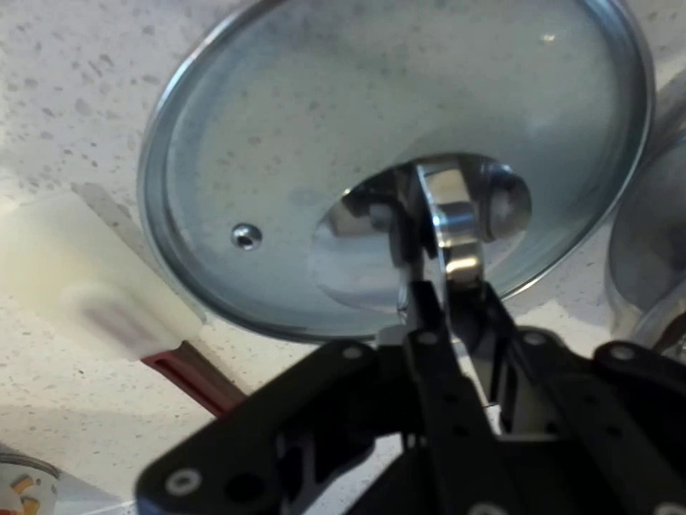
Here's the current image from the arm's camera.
Distance, the point at [82, 460] to the point at [98, 165] (cm)? Roughly is fine. Return JSON. Answer: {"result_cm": 23}
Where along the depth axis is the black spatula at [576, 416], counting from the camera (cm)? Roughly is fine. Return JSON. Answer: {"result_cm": null}
Can you tell how far the red-handled spatula at [192, 375] is from the camera (cm)? Roughly is fine. Return JSON. Answer: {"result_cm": 26}
